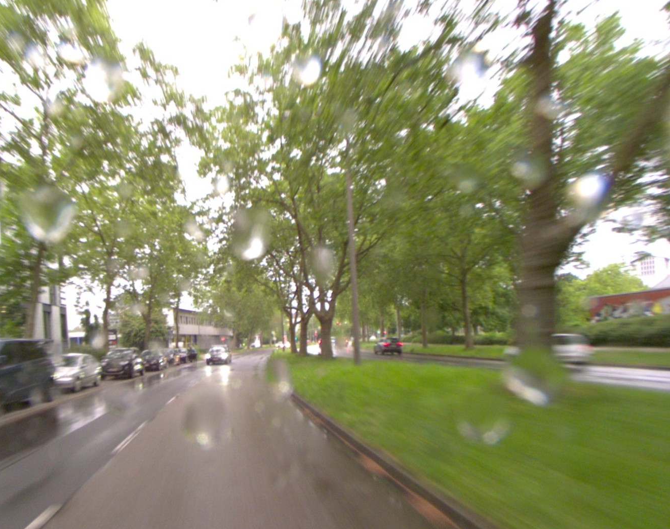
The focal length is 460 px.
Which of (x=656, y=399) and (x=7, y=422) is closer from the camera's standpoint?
(x=656, y=399)

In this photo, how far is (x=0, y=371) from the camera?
9189 mm

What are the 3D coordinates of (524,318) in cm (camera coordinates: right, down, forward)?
(288, 95, 837)

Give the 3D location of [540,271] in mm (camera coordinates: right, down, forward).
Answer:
(2985, 204, 8234)

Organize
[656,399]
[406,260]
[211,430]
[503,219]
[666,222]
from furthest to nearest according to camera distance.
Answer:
1. [406,260]
2. [503,219]
3. [666,222]
4. [211,430]
5. [656,399]

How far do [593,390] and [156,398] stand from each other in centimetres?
1151

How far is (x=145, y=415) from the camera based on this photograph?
33.5 feet

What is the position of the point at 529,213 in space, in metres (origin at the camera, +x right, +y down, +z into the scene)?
(2.85, -0.68, 8.49)

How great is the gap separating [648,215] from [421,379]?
83.0 feet

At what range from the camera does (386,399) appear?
28.0 ft

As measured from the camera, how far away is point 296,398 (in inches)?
466

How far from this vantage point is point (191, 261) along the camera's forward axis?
40.7 metres

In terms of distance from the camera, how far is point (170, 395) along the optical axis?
1447cm

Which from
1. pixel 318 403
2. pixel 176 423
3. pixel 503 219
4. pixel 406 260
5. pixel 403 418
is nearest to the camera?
pixel 403 418

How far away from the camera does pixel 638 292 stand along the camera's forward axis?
43437 millimetres

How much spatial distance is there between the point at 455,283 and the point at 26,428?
44957mm

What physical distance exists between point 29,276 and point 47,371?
27.3ft

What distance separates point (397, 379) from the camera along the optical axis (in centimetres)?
1100

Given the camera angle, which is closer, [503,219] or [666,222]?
[666,222]

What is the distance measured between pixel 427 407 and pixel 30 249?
1710 centimetres

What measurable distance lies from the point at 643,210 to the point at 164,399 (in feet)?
91.1

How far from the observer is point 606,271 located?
71525 mm

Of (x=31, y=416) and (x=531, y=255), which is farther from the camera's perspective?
(x=31, y=416)
